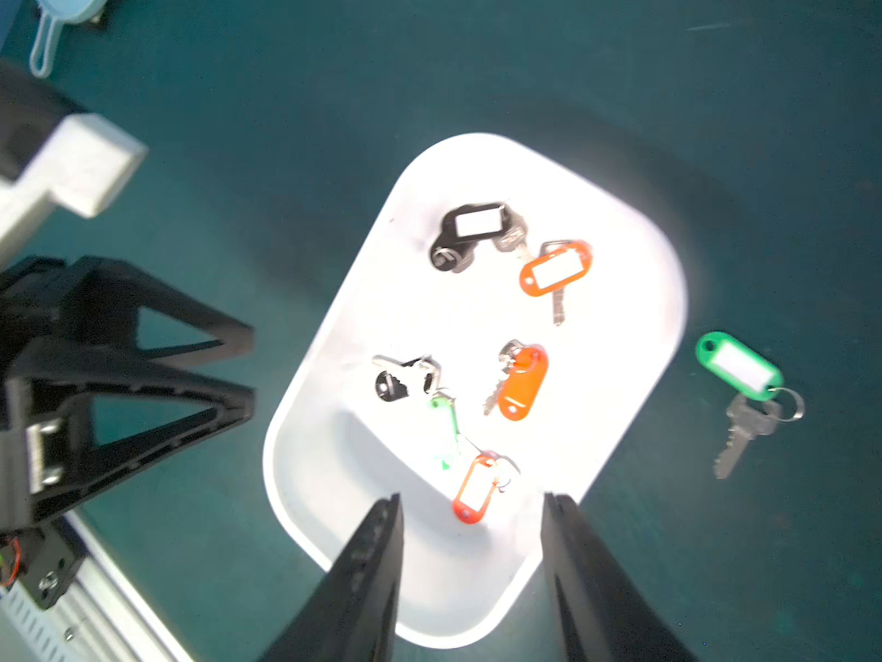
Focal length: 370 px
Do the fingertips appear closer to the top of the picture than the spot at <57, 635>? yes
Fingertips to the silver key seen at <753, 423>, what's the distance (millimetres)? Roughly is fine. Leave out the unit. 216
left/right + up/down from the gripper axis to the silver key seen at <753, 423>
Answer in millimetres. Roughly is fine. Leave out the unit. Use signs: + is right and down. [174, 62]
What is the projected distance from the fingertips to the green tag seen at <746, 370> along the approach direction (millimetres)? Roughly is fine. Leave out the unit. 124
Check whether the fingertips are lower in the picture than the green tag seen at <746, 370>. yes
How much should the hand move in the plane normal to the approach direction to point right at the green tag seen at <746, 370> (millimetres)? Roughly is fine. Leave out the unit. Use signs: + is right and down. [168, 35]
